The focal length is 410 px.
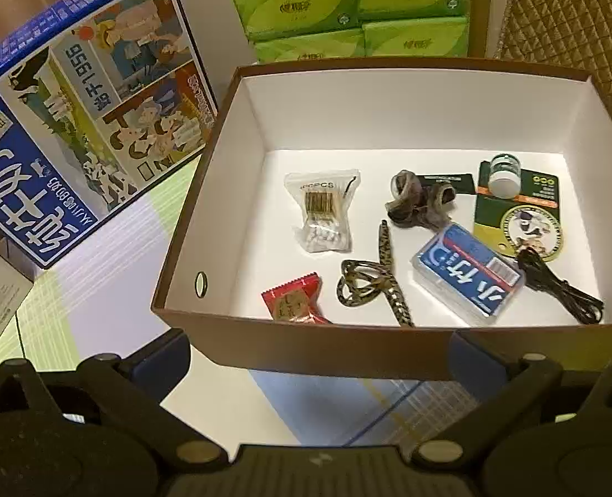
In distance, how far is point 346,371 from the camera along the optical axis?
29.8 cm

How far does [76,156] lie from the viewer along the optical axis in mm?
366

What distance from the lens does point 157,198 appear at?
1.485 ft

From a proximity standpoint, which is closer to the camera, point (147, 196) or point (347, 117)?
point (347, 117)

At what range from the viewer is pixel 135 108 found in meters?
0.378

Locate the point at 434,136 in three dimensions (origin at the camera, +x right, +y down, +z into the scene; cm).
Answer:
(13.3, -11.6, 40.3)

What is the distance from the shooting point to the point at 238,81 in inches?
14.29

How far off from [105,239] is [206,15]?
91.9 centimetres

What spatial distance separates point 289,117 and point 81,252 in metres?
0.282

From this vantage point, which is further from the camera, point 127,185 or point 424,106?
point 127,185

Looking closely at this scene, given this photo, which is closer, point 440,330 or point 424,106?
point 440,330

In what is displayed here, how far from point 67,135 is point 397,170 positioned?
33.7cm

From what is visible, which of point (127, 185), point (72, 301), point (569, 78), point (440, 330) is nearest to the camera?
point (440, 330)

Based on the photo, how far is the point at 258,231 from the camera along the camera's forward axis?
1.322ft

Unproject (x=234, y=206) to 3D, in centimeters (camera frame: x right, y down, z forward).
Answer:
(-6.5, -3.9, 37.2)

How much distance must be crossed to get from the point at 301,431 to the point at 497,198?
11.08 inches

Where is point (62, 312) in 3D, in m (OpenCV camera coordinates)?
(-0.265, 0.071, 0.391)

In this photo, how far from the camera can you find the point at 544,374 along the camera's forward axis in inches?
3.17

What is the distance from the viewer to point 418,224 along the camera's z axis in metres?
0.375

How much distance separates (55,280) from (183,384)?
0.217 m

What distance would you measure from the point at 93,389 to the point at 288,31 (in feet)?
1.489

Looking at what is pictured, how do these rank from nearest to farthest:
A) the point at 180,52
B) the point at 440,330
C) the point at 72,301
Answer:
1. the point at 440,330
2. the point at 180,52
3. the point at 72,301

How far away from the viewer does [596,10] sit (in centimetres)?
55.8
